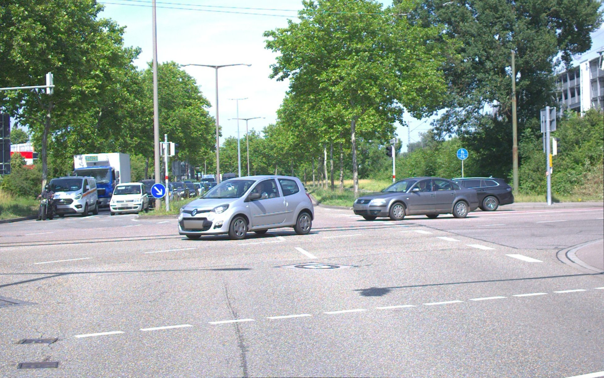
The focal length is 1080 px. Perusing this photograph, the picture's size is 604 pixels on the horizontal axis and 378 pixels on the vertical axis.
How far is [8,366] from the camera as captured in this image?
27.9 ft

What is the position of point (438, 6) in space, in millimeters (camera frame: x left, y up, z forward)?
(-8868, 11375, 69251)

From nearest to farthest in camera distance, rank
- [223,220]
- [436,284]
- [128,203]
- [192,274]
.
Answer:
[436,284] < [192,274] < [223,220] < [128,203]

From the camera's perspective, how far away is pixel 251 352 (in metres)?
9.01

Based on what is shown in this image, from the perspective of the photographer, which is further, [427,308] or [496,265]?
[496,265]

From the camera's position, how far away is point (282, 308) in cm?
1182

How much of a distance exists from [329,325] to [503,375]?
107 inches

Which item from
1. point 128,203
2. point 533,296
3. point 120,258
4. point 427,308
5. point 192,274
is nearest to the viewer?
point 427,308

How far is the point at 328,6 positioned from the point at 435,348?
5099 centimetres

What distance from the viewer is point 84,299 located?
507 inches

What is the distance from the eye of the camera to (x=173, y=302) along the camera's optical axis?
12.4 meters

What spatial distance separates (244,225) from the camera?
2490cm

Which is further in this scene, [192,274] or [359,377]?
[192,274]

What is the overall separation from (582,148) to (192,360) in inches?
2151

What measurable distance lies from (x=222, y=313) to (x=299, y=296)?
70.9 inches

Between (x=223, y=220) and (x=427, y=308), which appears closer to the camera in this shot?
(x=427, y=308)

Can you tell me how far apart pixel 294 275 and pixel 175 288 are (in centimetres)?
229

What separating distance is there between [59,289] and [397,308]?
462cm

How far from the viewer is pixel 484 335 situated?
10.0 meters

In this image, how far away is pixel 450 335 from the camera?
9.80 meters

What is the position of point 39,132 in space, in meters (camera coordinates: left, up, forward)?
(18.64, 3.76, 77.13)

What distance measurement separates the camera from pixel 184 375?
8.00 meters

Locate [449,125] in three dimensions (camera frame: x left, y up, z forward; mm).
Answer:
(-9062, 3593, 65442)
